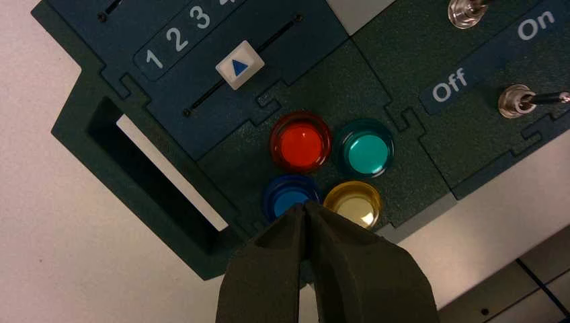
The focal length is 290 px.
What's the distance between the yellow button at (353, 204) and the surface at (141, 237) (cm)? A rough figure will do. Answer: 20 cm or so.
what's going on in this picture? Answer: a dark gripper is positioned over a dark green and blue control panel with colored round buttons, a white slider and metal toggle switches on a pale surface.
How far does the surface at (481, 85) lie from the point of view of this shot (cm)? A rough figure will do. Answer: 14 cm, roughly.
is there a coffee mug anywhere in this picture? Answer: no, there's no coffee mug in view.
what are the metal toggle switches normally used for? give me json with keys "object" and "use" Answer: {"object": "toggle switch", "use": "turning something on or off"}
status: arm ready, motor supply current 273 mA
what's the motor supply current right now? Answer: 273 mA
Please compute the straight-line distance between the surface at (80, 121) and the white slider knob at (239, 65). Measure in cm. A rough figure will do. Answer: approx 9 cm
